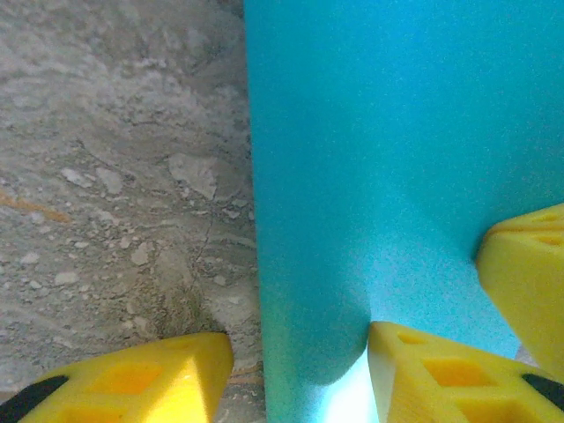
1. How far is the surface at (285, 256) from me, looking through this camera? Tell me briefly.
The surface at (285, 256) appears at a camera distance of 7.7 centimeters.
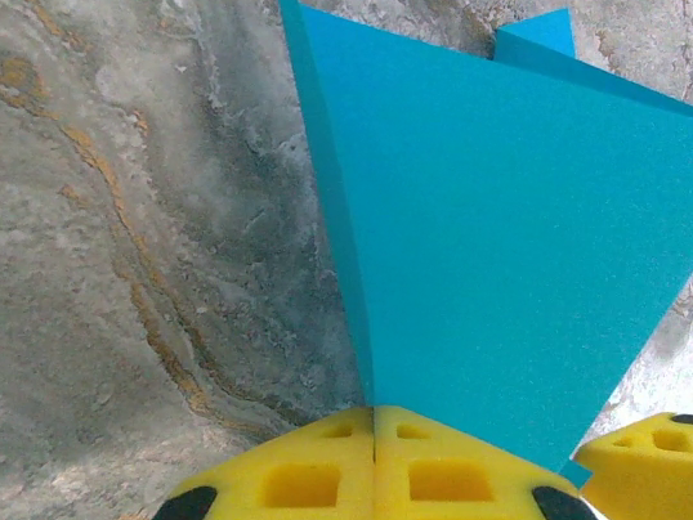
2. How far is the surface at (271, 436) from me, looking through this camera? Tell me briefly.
The surface at (271, 436) appears at a camera distance of 11.7 centimeters.
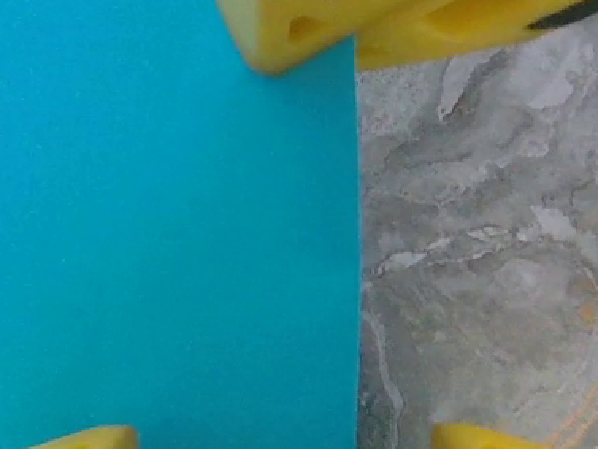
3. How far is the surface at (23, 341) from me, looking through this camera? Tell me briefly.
The surface at (23, 341) appears at a camera distance of 11.4 centimeters.
